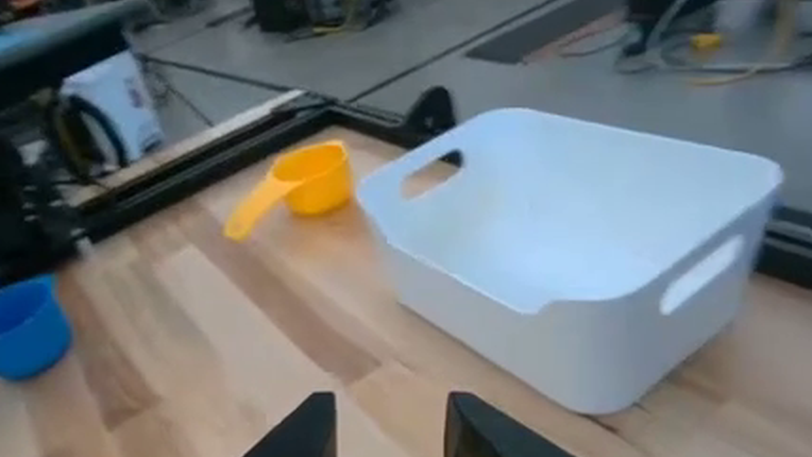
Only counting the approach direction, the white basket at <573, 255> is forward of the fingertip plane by 0.30 m.
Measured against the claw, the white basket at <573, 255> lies right.
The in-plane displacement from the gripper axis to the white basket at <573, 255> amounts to 0.15 m to the right and 0.05 m down.
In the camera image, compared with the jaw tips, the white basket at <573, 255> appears higher.
